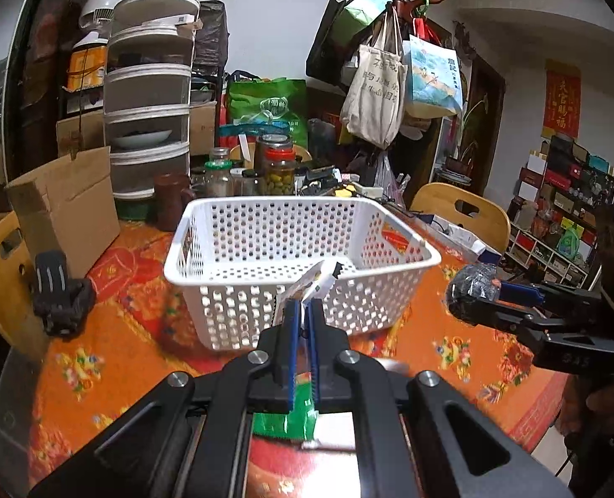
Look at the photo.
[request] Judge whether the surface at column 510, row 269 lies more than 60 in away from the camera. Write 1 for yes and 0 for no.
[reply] 1
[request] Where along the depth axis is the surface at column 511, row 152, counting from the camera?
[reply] Approximately 224.4 cm.
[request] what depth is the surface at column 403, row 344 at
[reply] Approximately 32.1 cm.
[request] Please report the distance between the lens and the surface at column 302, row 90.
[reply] Approximately 106.2 cm.
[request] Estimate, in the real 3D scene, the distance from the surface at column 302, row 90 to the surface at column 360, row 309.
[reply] Approximately 113.6 cm.
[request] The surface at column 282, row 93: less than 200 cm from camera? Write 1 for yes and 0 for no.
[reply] 1
